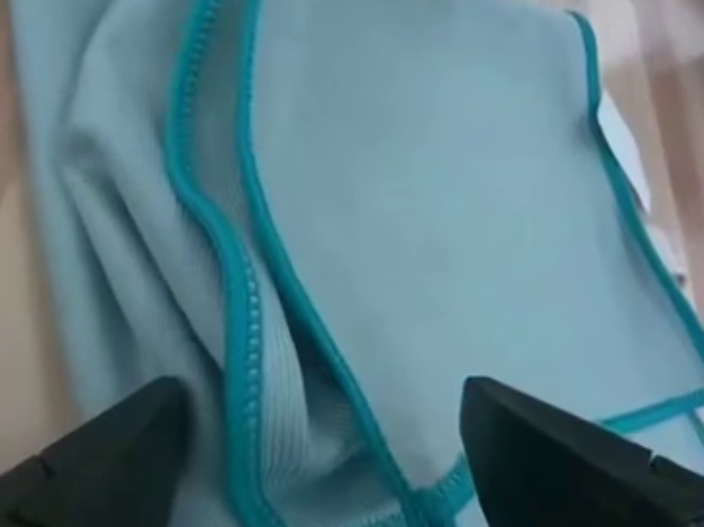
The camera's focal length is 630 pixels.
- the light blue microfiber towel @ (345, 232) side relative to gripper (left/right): right
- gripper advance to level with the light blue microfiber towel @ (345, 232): 68mm
